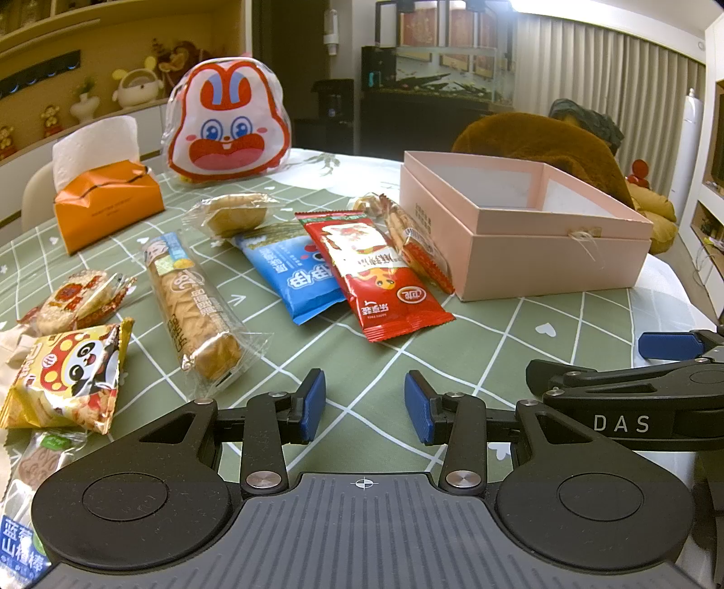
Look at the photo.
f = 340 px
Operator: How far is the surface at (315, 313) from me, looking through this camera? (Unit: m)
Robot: 0.207 m
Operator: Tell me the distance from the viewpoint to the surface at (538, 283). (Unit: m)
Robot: 0.230 m
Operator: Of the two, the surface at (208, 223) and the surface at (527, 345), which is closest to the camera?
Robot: The surface at (527, 345)
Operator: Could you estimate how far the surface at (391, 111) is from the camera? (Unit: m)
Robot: 2.023 m
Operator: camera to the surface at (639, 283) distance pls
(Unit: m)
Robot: 0.263 m
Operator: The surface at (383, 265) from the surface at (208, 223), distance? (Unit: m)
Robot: 0.153 m
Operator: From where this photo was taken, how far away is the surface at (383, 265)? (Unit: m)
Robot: 0.234 m
